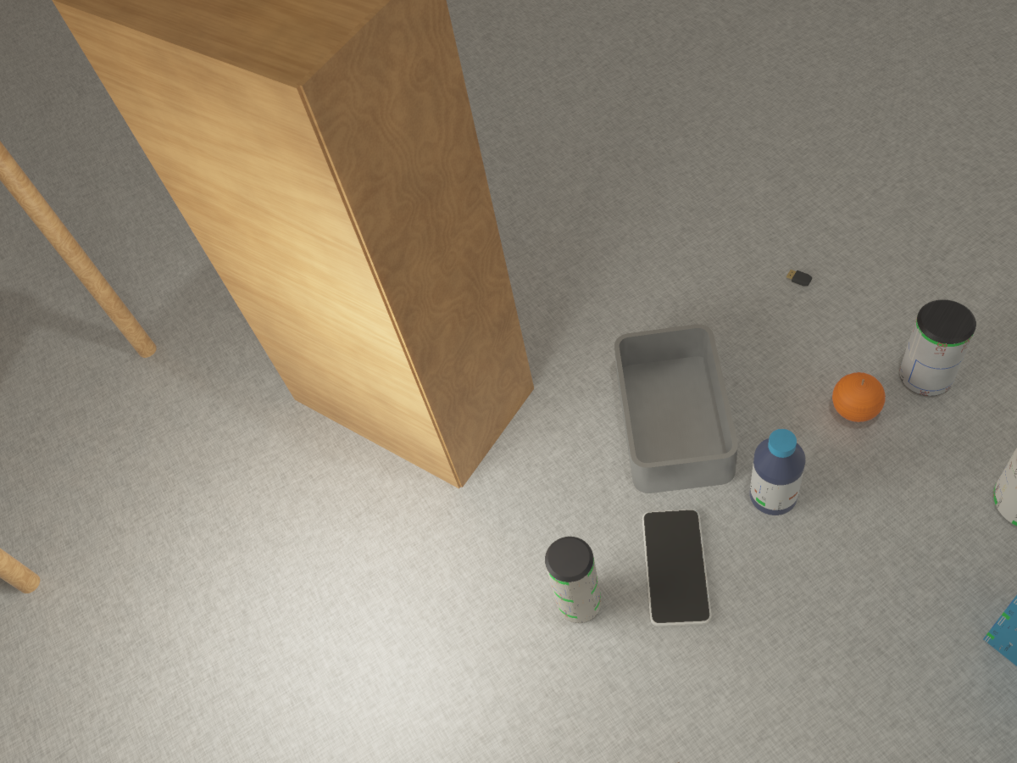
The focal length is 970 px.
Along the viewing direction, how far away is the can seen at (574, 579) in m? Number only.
1.032
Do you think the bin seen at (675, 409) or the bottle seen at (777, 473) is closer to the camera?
bottle
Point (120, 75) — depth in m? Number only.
0.887
